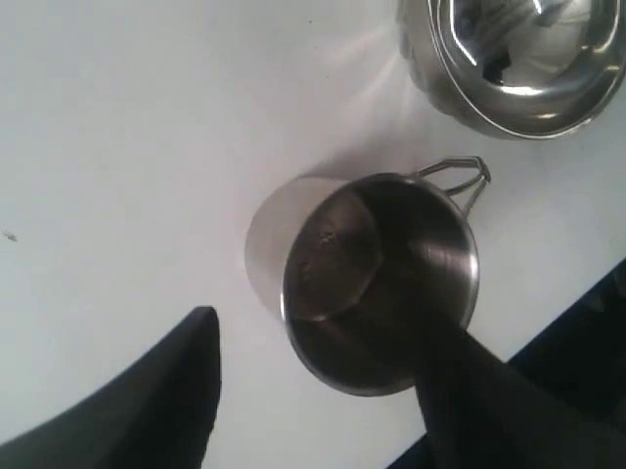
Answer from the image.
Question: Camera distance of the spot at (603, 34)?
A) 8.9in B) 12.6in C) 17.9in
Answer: A

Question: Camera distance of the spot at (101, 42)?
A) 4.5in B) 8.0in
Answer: B

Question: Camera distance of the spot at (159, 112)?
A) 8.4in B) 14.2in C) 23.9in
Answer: A

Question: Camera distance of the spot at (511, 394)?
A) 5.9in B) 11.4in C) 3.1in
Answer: C

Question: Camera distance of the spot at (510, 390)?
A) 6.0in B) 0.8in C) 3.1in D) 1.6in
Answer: C

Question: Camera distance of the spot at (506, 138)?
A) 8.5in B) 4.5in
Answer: A

